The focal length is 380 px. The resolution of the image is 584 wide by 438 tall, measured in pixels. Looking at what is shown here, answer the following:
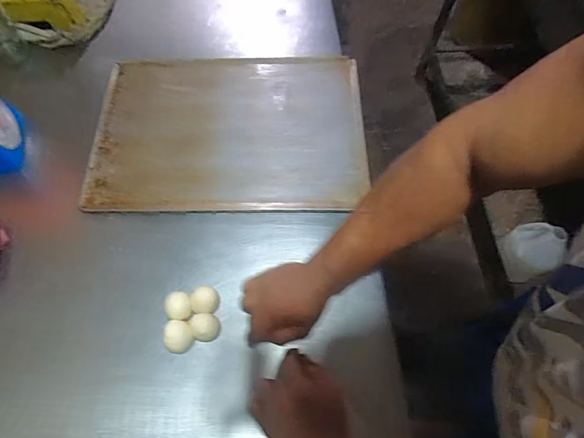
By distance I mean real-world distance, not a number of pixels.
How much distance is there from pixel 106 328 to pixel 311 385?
0.293 metres

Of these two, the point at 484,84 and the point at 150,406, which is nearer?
the point at 150,406

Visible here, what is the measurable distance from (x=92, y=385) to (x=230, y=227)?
0.284 metres

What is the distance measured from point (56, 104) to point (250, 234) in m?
0.531

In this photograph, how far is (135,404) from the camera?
458mm

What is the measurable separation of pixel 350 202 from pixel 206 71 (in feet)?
1.190

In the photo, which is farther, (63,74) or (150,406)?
(63,74)

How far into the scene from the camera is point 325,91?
2.323 feet

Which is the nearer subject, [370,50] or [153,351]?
[153,351]

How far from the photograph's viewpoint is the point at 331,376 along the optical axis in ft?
1.500

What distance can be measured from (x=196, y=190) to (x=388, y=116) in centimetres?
130.6

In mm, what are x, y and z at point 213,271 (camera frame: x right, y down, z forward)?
(-115, 77, 549)

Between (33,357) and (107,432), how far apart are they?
0.491 feet

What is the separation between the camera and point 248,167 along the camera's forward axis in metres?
0.630

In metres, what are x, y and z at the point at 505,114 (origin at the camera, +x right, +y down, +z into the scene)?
(0.180, -0.088, 0.348)

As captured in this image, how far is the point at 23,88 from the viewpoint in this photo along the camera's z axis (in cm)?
73.2

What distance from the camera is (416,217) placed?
1.395 feet

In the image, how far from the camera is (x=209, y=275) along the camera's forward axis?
54.6cm

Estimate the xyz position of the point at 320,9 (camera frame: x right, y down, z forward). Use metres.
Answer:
(0.055, -0.414, 0.802)

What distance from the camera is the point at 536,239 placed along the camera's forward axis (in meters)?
1.199

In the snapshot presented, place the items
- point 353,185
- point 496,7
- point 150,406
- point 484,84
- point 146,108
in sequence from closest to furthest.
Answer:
1. point 150,406
2. point 353,185
3. point 146,108
4. point 496,7
5. point 484,84

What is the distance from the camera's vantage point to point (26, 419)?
0.445 m

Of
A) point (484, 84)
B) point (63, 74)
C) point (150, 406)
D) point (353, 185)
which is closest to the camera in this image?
point (150, 406)
